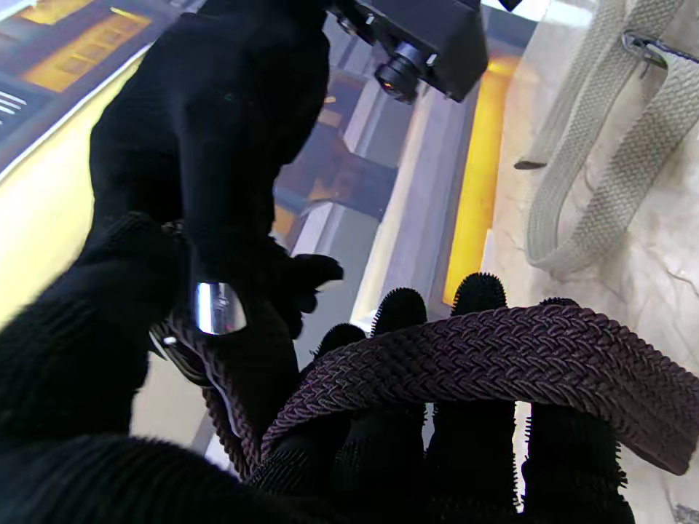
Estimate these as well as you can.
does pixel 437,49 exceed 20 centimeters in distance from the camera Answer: No
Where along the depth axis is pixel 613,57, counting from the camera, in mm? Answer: 327 millimeters
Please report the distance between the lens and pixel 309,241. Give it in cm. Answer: 55.3 centimeters
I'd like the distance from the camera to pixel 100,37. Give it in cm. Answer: 67.9 centimeters
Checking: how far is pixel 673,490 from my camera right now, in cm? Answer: 18.1 centimeters
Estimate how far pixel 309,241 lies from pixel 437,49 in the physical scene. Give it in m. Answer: 0.433 meters
